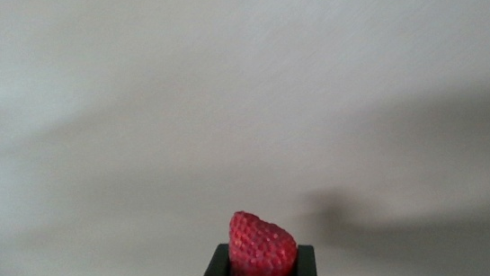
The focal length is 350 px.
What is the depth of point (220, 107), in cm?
21.1
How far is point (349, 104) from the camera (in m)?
0.183
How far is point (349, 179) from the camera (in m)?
0.191
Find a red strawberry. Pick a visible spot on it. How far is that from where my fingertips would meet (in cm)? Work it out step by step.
Where the fingertips would meet: at (267, 265), depth ≈ 16.4 cm
Red strawberry: at (262, 249), depth ≈ 13.8 cm
Forward = object depth - fingertip depth = 13.8 - 16.4 = -2.6 cm
Right of the fingertips ≈ 0.0 cm
Down from the fingertips ≈ -1.6 cm
Distance = √(forward² + right² + down²) = √((-2.6)² + 0.0² + (-1.6)²) = 3.1 cm
